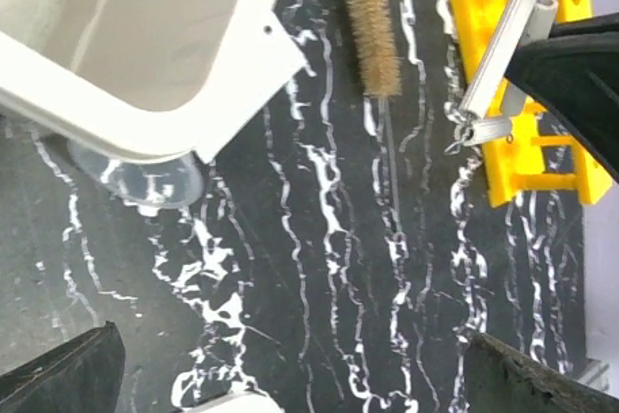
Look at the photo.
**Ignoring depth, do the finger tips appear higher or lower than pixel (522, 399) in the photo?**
Higher.

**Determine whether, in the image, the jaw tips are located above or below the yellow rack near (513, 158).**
Below.

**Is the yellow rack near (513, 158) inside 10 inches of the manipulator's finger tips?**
No.

